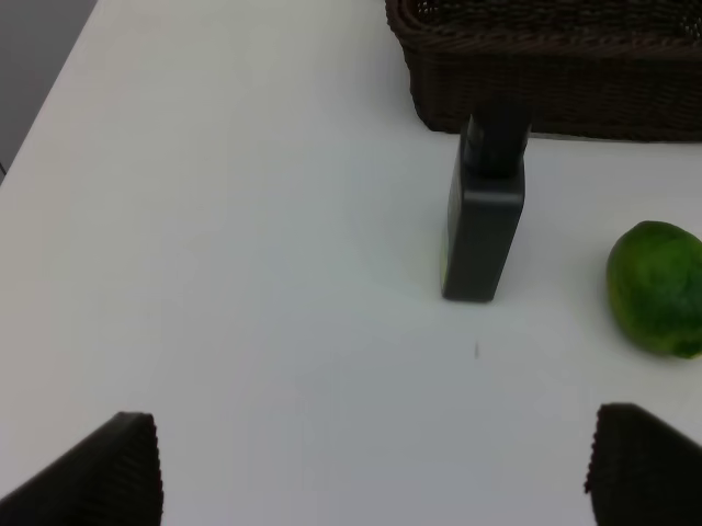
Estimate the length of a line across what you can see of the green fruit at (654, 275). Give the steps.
True size ~ 8.0 cm
Edge pixels: (654, 221), (654, 353)
Size in pixels = 353 - 221 = 132 px
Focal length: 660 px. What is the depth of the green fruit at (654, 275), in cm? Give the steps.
Depth = focal length * true size / size in pixels = 660 * 8.0 / 132 = 40.0 cm
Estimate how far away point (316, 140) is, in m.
0.515
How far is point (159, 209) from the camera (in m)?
0.471
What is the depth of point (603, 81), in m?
0.465
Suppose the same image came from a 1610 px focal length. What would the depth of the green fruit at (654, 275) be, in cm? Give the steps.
Depth = focal length * true size / size in pixels = 1610 * 8.0 / 132 = 97.6 cm
